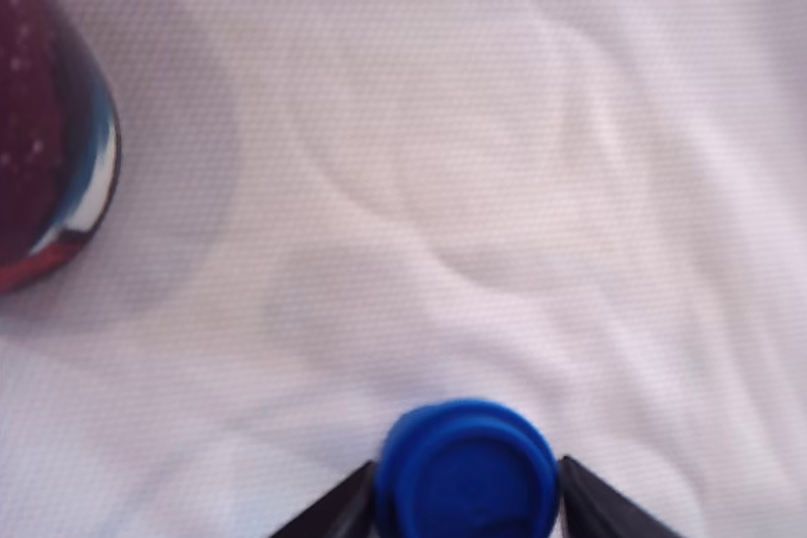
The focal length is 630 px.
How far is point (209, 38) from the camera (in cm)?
15.1
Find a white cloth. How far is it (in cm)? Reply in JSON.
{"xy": [577, 207], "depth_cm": 17.7}
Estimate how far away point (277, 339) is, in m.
0.163
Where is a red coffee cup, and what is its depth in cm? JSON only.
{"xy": [46, 138], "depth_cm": 9.9}
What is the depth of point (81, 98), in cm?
11.1
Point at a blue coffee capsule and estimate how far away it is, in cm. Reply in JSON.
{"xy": [466, 494], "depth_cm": 10.8}
